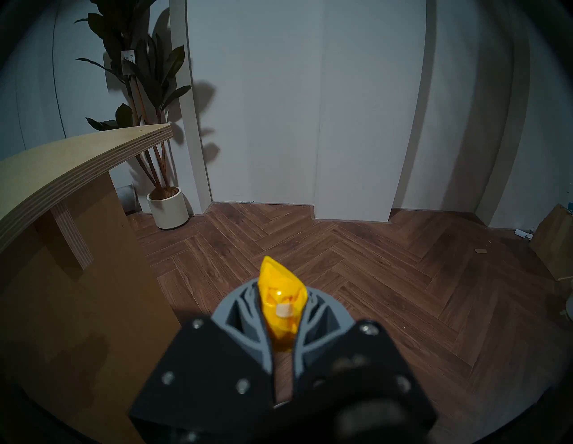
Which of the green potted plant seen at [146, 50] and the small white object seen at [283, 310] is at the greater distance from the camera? The green potted plant
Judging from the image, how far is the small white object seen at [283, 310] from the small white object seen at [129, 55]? Approximately 54.6 inches
